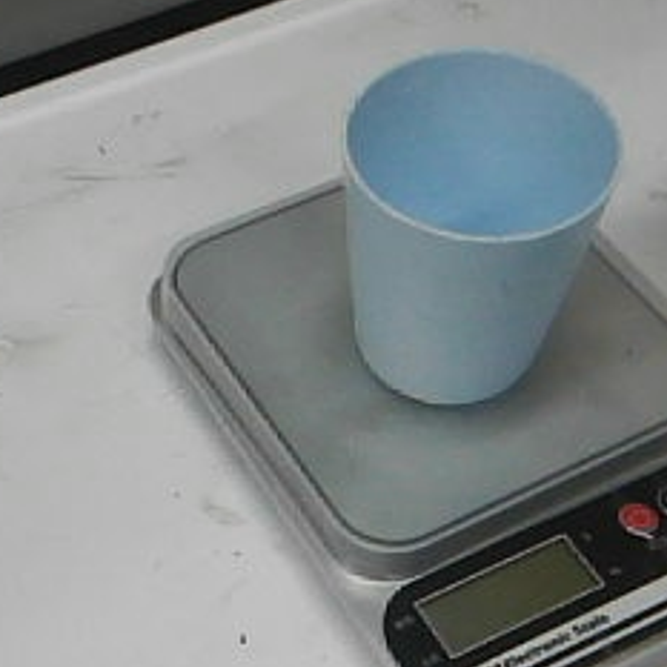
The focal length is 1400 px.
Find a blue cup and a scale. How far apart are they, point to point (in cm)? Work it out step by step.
Blue cup: pixel (482, 153), depth ≈ 41.8 cm
Scale: pixel (533, 545), depth ≈ 42.4 cm
Gap in the image plane ≈ 11.8 cm
Depth gap = 42.4 - 41.8 = 0.6 cm
Total distance = sqrt(gap in the image plane^2 + depth gap^2) = sqrt(11.8^2 + 0.6^2) = 11.8 cm
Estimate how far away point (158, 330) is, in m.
0.505
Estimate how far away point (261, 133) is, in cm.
56.7
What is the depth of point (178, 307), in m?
0.462
